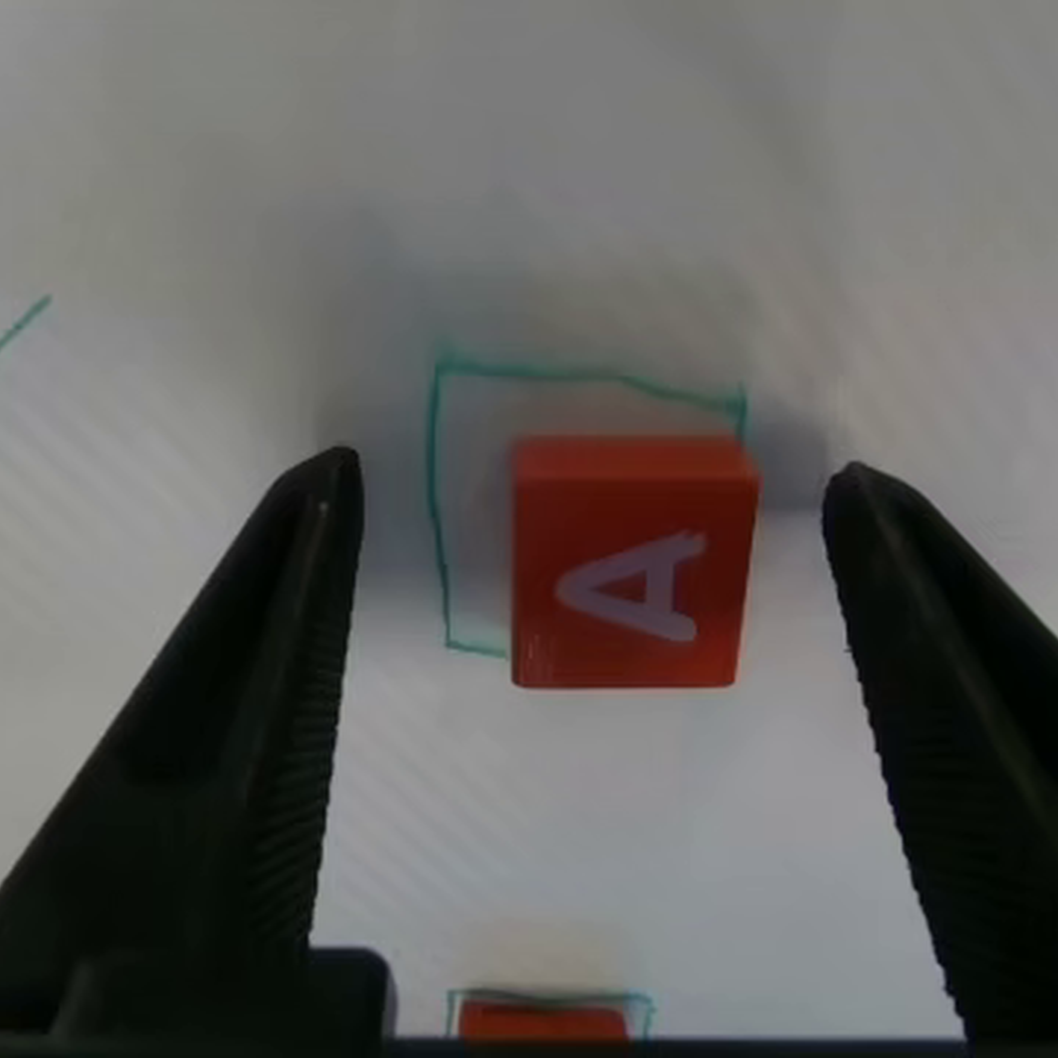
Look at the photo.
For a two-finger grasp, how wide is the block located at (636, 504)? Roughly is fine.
1 inch

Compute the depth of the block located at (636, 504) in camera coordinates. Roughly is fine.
4 inches

